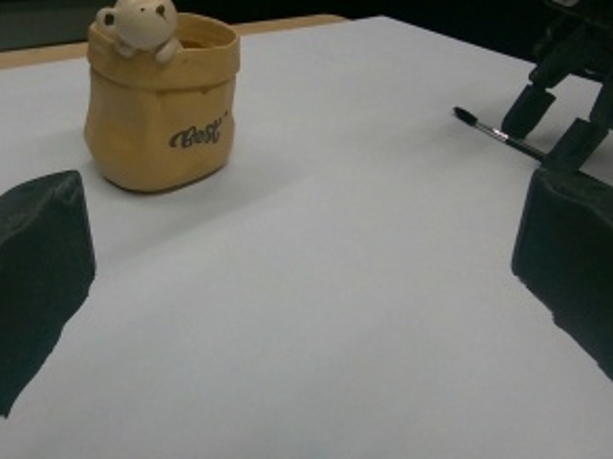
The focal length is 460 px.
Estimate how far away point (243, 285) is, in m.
0.202
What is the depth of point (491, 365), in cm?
18.2
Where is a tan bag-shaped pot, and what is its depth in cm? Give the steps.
Position in the image: (161, 116)
Edge pixels: (90, 99), (231, 105)
Apparent size = sqrt((231 - 90)^2 + (105 - 99)^2) = 141 px
True size: about 7.3 cm
Depth = focal length * true size / apparent size = 460 * 7.3 / 141 = 23.8 cm
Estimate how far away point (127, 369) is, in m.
0.162
